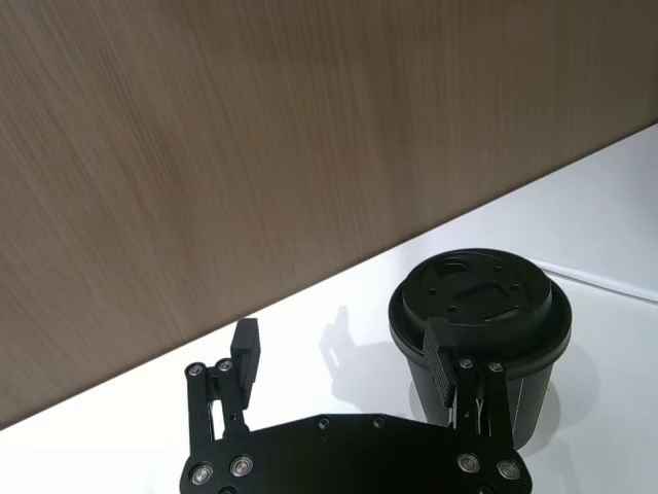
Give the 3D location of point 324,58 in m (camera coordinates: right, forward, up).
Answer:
(-0.003, 0.343, 0.162)

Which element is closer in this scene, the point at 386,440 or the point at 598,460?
the point at 386,440

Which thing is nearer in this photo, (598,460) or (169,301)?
(598,460)

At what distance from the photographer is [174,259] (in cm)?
35.1

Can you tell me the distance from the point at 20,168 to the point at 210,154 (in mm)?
131

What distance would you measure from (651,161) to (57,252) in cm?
65.8

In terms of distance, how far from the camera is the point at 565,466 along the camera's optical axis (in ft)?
0.721

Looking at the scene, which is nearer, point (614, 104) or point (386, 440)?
point (386, 440)

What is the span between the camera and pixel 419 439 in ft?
0.380

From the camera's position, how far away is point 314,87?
1.145 ft

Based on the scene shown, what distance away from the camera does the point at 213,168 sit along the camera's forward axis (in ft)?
1.105

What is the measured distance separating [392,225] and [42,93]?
32.6 cm

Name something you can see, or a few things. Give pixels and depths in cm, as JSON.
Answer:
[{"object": "cup", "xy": [484, 308], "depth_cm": 18.2}]

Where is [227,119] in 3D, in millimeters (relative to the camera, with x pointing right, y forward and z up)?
(-81, 327, 105)

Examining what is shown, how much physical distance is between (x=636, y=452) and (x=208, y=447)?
0.232m

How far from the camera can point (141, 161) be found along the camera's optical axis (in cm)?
31.0

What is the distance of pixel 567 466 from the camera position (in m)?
0.220

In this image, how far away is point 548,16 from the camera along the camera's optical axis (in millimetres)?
431
